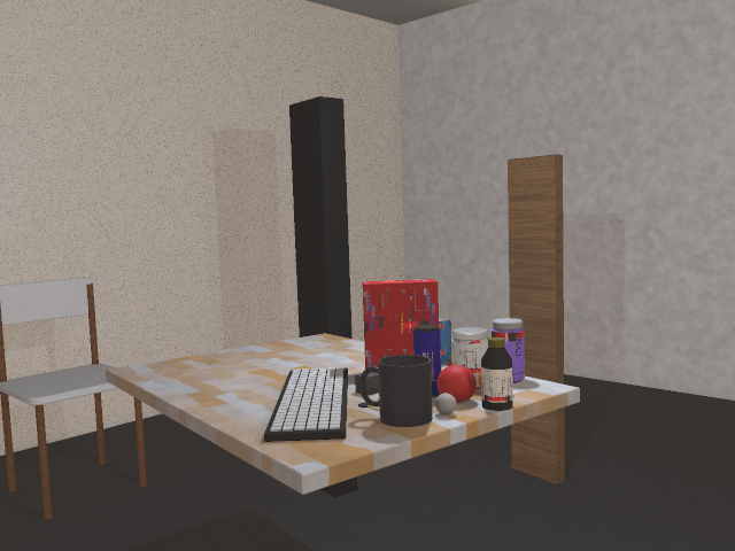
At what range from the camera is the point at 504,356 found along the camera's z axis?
1.18 m

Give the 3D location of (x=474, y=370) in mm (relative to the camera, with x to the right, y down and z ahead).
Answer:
(213, 188, 1323)

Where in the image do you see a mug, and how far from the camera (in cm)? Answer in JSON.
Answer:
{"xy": [402, 389], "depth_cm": 110.5}

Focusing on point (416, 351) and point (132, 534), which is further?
point (132, 534)

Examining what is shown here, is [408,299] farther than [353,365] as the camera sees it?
No

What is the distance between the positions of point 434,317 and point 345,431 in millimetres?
449

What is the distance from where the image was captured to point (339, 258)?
8.285ft

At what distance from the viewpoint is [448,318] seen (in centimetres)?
154.4

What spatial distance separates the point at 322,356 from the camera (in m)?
1.69

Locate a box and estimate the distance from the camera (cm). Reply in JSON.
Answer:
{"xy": [396, 316], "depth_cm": 143.8}

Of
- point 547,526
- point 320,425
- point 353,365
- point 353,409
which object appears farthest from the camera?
point 547,526

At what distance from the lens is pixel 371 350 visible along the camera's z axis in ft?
4.73

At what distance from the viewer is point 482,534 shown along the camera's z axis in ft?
7.37

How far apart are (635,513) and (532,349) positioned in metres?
0.69

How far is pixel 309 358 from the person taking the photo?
166.6 centimetres

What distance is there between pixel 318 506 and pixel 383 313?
1341 millimetres

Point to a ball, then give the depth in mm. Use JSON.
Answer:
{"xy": [446, 403], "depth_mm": 1154}

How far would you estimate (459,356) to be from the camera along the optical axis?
4.364 feet

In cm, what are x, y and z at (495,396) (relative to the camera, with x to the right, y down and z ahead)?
(22.7, 21.5, 118.2)

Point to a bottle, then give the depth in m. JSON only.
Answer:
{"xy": [496, 377], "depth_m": 1.179}

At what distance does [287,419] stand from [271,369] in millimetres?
458
